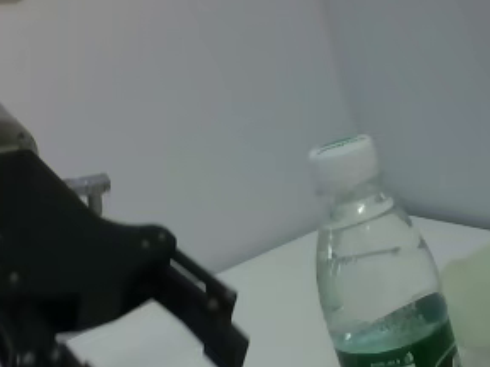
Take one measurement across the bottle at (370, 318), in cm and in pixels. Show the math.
True span ≈ 5.7 cm
Edge pixels: (329, 329), (442, 300)
Span in pixels = √((442 - 329)² + (329 - 300)²) = 117 px
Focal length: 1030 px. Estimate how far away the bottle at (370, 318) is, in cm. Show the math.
Distance = focal length × true span / span in pixels = 1030 × 5.7 / 117 = 50.2 cm
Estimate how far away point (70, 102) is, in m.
0.887
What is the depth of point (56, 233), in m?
0.423
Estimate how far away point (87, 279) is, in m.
0.412
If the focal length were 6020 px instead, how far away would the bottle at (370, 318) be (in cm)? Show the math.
Distance = focal length × true span / span in pixels = 6020 × 5.7 / 117 = 293.3 cm
